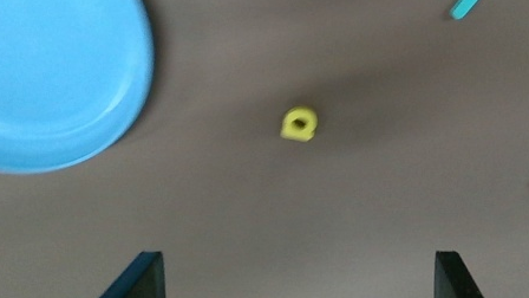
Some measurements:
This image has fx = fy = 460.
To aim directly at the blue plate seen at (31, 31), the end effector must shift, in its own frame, up.
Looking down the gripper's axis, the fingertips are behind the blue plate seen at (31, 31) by 161 mm.
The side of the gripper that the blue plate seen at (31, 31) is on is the left.
